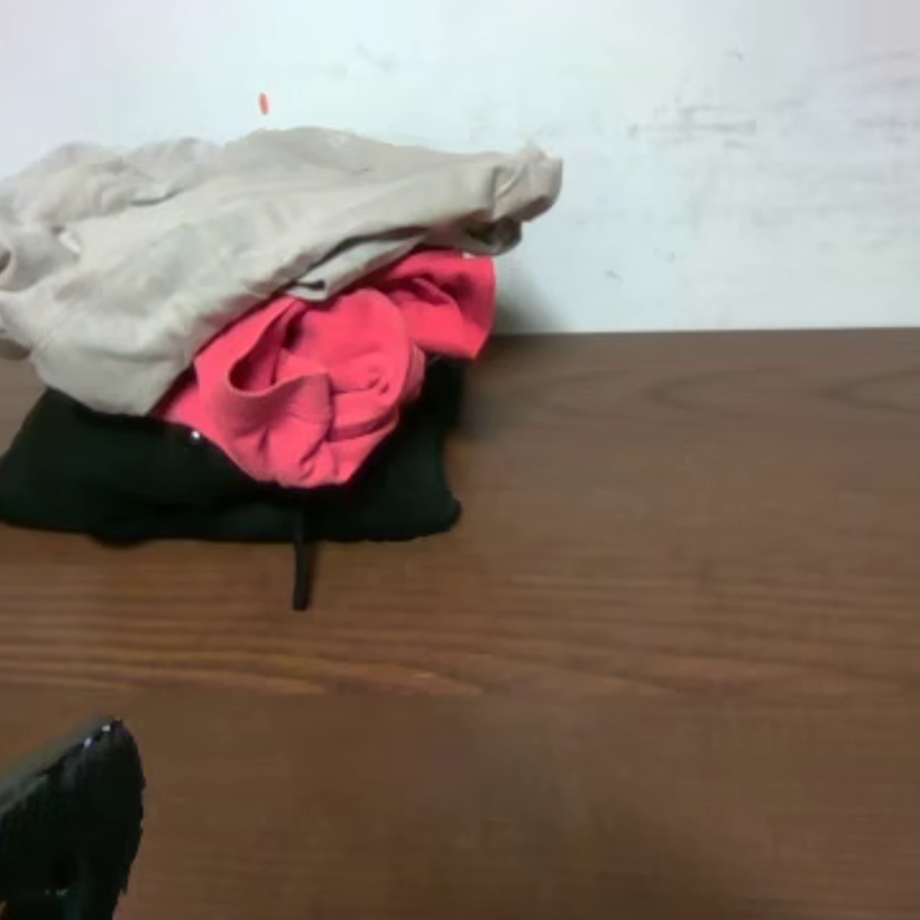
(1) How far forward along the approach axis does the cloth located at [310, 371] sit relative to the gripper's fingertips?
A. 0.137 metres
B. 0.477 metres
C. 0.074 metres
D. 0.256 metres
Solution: D
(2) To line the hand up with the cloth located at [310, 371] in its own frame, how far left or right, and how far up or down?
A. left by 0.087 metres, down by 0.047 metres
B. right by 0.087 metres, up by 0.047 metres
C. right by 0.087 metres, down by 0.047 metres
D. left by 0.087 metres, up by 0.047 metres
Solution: A
